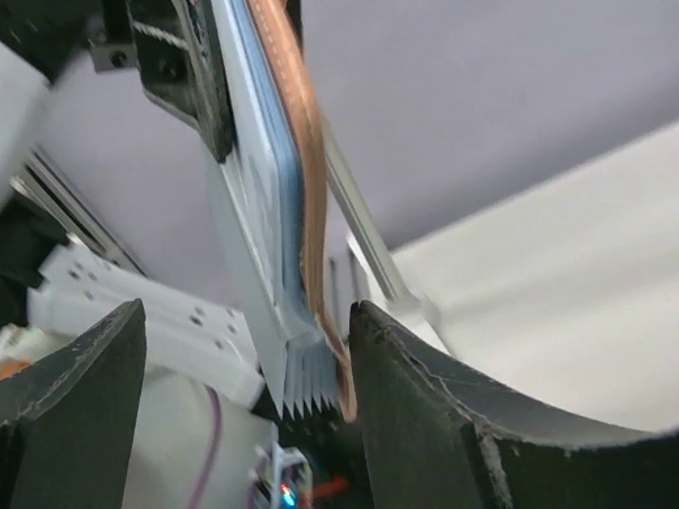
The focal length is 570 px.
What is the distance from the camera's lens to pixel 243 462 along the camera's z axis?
59.5 cm

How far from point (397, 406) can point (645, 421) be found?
411 millimetres

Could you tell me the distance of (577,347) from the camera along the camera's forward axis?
1.698 feet

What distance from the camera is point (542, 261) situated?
0.611 m

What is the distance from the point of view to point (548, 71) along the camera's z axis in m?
0.660

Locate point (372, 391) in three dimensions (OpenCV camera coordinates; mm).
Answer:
(6, 29, 123)

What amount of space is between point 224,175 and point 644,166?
23.83 inches

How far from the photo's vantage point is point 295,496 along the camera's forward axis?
1.714 ft

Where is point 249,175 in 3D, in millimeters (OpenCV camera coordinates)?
(-20, -17, 122)

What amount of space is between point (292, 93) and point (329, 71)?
0.575m

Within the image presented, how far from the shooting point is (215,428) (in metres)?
0.656

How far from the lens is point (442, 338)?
0.597 meters

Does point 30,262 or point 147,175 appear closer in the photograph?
point 30,262

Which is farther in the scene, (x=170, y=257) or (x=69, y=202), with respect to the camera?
(x=170, y=257)

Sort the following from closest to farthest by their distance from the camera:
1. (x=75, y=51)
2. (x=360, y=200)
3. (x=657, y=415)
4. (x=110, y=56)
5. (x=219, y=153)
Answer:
1. (x=219, y=153)
2. (x=110, y=56)
3. (x=75, y=51)
4. (x=657, y=415)
5. (x=360, y=200)

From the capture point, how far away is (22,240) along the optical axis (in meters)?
0.409

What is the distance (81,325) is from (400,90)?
1.448 feet

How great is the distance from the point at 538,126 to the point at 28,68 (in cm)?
57.0

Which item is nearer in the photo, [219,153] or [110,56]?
[219,153]

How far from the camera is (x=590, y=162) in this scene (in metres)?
0.720

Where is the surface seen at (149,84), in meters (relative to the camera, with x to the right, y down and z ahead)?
(-0.067, -0.060, 0.191)

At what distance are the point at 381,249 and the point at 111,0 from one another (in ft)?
1.256

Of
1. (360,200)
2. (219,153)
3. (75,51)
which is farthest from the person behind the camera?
(360,200)
